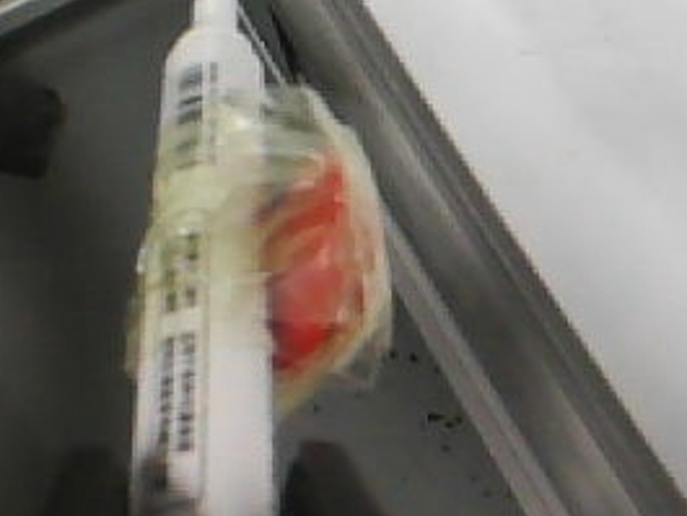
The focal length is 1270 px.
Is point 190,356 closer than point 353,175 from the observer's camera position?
Yes

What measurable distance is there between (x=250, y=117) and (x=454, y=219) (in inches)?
4.18

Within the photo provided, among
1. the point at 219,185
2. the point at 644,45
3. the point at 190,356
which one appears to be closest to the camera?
the point at 190,356

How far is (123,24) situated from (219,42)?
1.239 meters

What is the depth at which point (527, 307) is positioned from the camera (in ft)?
0.806

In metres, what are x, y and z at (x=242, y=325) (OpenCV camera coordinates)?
(-0.010, 0.007, 0.127)

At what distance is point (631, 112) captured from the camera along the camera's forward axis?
22.7 cm

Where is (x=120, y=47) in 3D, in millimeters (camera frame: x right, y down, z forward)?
(-242, -228, 1355)

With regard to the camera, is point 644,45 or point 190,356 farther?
point 644,45

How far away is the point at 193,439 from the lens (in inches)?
4.34

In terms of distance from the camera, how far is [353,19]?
0.902ft

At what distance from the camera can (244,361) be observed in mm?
122

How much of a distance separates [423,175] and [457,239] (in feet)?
0.052

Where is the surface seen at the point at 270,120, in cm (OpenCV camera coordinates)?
(-0.9, -1.7, 15.7)

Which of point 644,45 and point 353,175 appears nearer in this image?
point 353,175

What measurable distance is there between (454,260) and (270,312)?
12.4cm

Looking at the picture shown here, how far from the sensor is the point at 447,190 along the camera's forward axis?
258 millimetres

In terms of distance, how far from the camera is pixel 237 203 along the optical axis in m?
0.141

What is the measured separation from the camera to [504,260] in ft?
0.819

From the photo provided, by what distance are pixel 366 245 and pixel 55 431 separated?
3.647 ft

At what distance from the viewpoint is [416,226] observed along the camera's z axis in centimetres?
26.1

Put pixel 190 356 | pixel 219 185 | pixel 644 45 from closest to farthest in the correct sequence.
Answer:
pixel 190 356 < pixel 219 185 < pixel 644 45

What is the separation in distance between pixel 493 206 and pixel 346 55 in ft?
0.164
